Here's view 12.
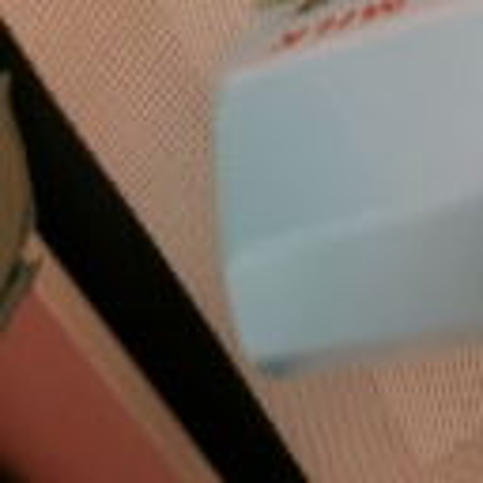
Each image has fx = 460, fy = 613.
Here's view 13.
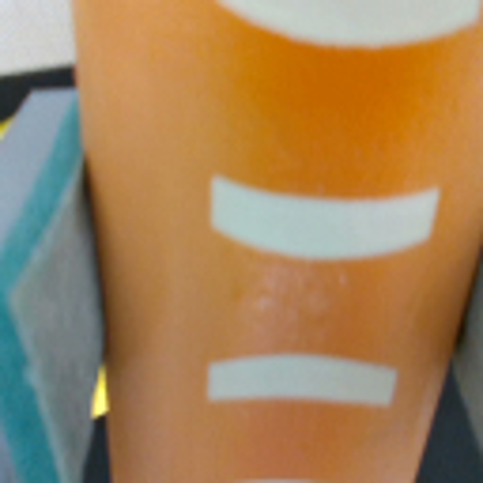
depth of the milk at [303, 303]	0.054m
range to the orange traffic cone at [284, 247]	0.050m
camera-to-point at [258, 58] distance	0.042m
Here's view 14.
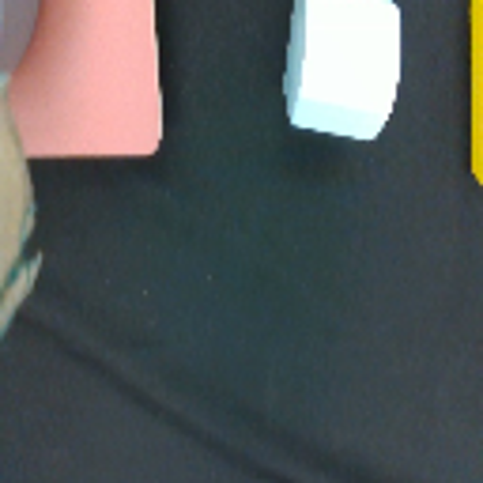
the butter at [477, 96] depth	0.312m
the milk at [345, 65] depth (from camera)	0.244m
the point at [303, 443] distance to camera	0.406m
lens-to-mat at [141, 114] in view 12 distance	0.144m
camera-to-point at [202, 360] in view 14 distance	0.383m
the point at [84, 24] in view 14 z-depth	0.294m
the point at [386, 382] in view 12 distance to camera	0.168m
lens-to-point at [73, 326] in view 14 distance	0.374m
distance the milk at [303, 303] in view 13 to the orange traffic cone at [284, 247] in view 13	0.007m
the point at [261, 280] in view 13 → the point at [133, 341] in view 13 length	0.021m
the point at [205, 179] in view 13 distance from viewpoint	0.048m
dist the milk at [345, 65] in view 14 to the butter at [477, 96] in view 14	0.124m
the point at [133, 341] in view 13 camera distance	0.063m
